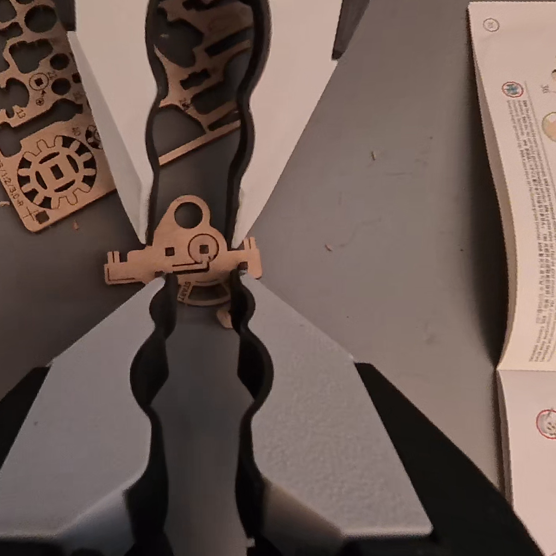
Measured from the camera, is the spot at pixel (415, 19) farther than the spot at pixel (398, 344)?
=> Yes
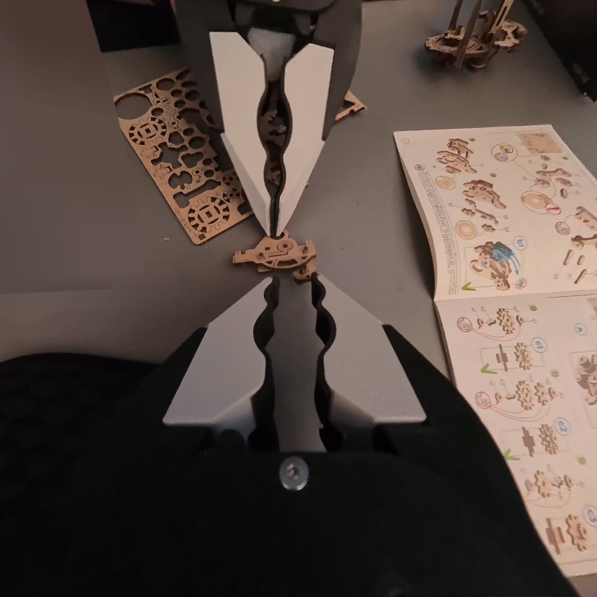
Measured from the camera, is the spot at pixel (195, 90) farther than the spot at pixel (557, 200)?
=> Yes
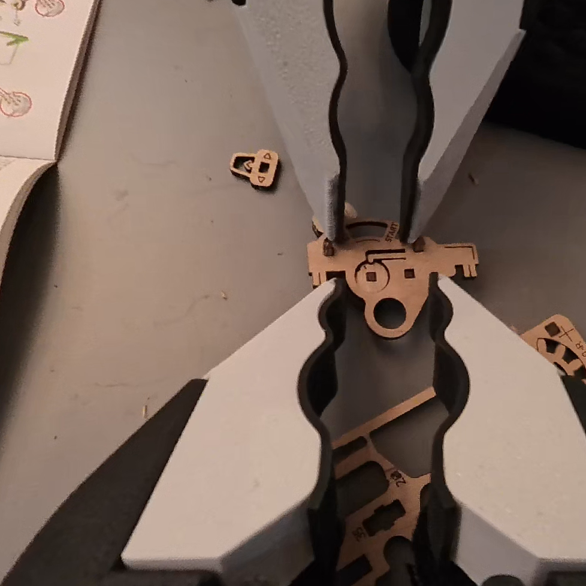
Measured from the camera, is the spot at pixel (260, 471) farther than the spot at pixel (141, 106)?
=> No
